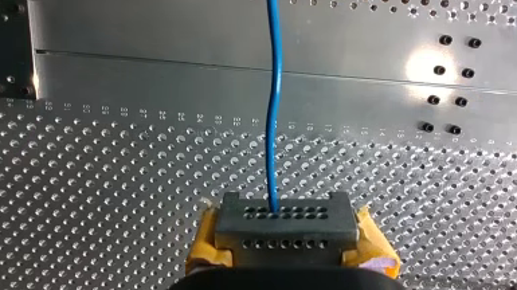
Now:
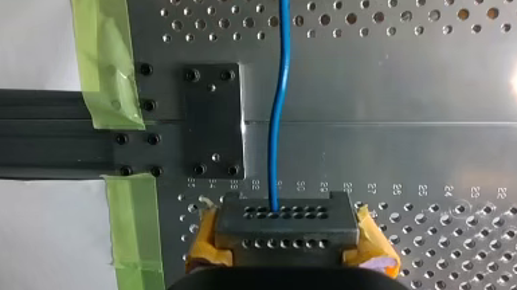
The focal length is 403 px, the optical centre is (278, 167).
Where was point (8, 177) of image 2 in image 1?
out of view
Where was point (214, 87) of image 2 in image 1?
[6, 18]
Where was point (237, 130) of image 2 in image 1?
[28, 58]
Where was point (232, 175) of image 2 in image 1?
[25, 95]
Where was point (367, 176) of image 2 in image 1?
[139, 103]
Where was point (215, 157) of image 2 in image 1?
[11, 79]
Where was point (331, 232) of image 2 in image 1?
moved
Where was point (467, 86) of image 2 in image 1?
[209, 37]
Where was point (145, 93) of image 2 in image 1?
out of view
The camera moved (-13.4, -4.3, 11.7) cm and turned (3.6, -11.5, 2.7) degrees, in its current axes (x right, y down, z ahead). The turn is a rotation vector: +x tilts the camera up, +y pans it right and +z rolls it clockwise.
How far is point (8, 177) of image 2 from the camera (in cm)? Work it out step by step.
Same point in image 1: out of view, so can't triangulate
Depth by eye ≈ 39.6 cm
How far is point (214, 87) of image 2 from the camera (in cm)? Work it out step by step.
Same point in image 1: (6, 18)
Lens distortion: small
Without the rotation = (6, 18) rotated by (-3.6, 11.5, -2.7) degrees = (110, 69)
Parallax in x = 110 - 214 = -104 px
Pixels from centre = 110 - 278 = -168 px
Depth = (focal length × move right - pixels from centre × move ahead) / parallax = (403 × (-13.4) - (-168) × 11.7) / (-104) = (-5400.2 - (-1965.6)) / (-104) = -3434.6 / (-104) = 33.0 cm
